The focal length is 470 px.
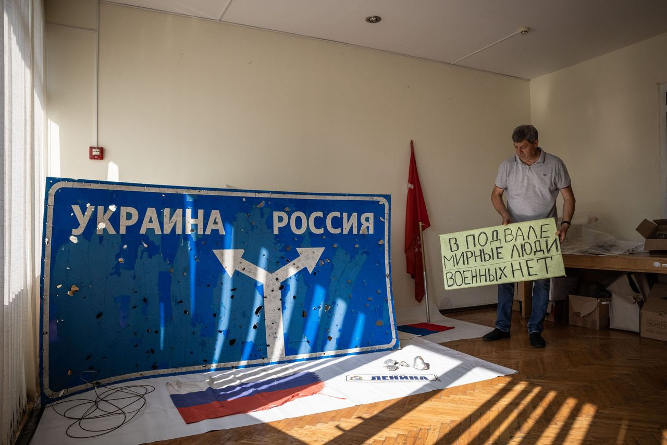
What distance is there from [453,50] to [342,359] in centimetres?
318

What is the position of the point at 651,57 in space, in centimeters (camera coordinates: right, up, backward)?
(296, 154, -436)

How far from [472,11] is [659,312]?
108 inches

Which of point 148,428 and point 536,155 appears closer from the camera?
point 148,428

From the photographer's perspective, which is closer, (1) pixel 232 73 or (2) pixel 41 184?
(2) pixel 41 184

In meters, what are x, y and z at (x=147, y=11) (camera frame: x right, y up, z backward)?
(-1.41, 1.59, -3.55)

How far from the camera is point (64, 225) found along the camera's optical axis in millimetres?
2510

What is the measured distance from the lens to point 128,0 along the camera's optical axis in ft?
11.2

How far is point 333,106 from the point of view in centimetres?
428

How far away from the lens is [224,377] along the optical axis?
8.77 feet

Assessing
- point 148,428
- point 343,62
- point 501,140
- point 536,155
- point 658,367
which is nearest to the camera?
point 148,428

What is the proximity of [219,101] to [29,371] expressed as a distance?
2.30 m

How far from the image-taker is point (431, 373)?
275cm

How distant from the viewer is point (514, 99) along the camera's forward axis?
17.7ft

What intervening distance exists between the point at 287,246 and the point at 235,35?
1931 millimetres

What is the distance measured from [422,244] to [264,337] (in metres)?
2.09

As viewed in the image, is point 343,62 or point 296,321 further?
point 343,62

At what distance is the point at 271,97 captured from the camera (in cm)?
399

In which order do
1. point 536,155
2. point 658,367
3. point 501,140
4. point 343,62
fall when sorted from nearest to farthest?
point 658,367, point 536,155, point 343,62, point 501,140

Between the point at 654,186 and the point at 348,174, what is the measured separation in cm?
284

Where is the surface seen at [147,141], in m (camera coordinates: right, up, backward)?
(-1.39, 0.60, -3.51)

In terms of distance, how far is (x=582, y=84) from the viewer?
495 cm

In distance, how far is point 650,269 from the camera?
3.50 metres
